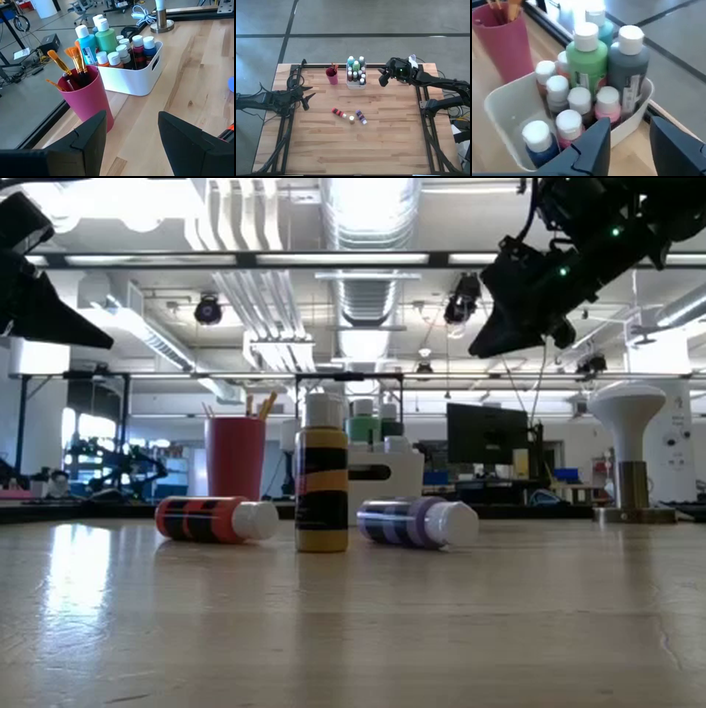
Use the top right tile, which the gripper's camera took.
Prompt: Say whether the white tray at (x=506, y=116) is left of the gripper.
Response: Yes

Prompt: Give the along-axis distance from the fingertip plane to the white tray at (x=506, y=116).
Response: About 7.4 inches, forward only.

